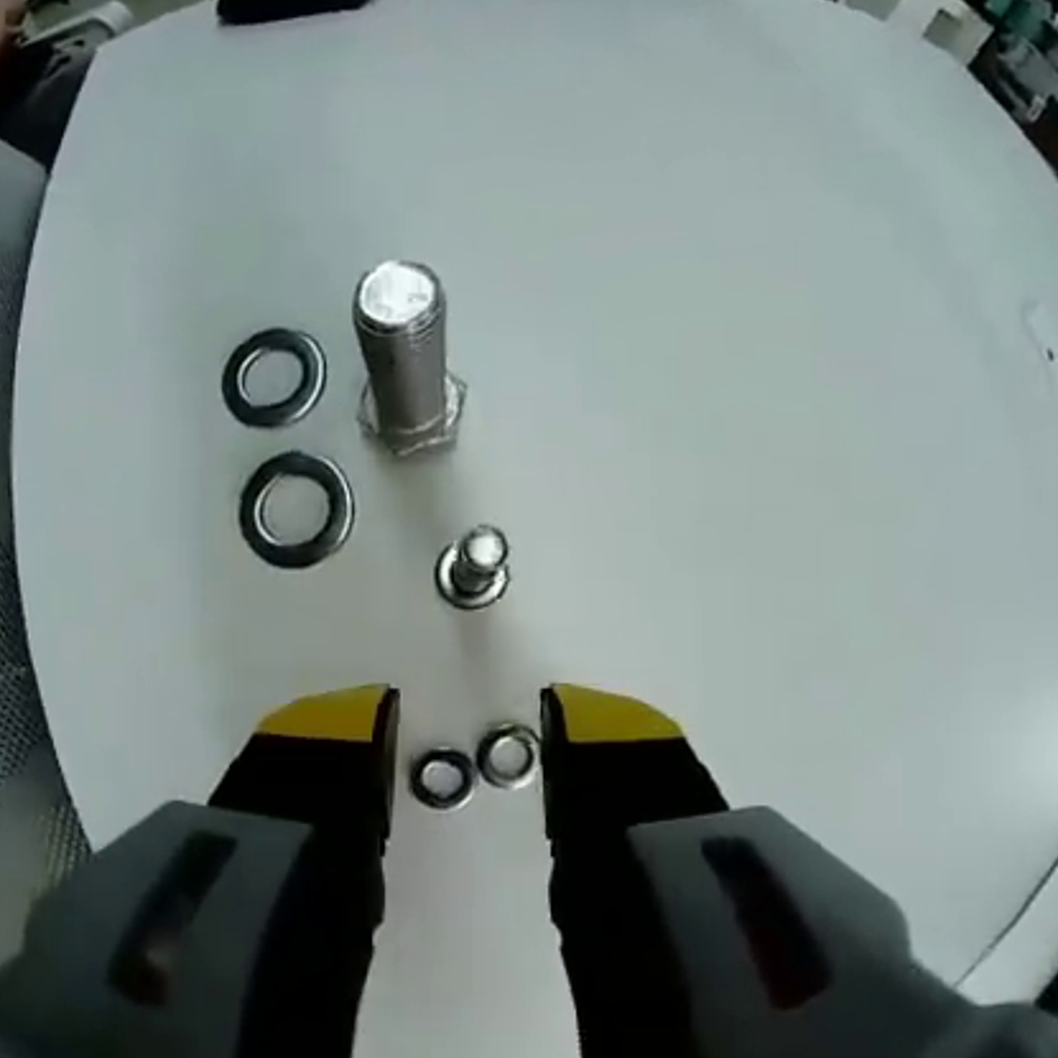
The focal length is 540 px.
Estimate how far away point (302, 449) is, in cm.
16.4
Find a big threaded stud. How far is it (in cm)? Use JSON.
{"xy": [401, 353], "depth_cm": 11.1}
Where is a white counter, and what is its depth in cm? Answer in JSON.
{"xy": [745, 307], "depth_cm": 18.5}
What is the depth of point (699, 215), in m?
0.199
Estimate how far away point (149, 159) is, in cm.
21.2
